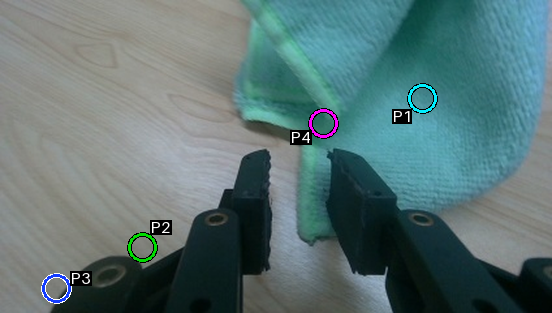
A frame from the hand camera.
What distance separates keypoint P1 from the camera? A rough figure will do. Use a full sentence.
The depth of keypoint P1 is 5 inches.
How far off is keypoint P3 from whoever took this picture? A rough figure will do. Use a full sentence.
Looking through the camera, keypoint P3 is about 4 inches away.
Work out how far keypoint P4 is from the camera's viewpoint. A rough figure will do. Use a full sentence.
Keypoint P4 sits 4 inches from the camera.
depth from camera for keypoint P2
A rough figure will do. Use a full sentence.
The estimated depth of keypoint P2 from the camera is 4 inches.
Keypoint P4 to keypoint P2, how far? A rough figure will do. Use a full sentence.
The Euclidean distance from keypoint P4 to keypoint P2 measures 3 inches.
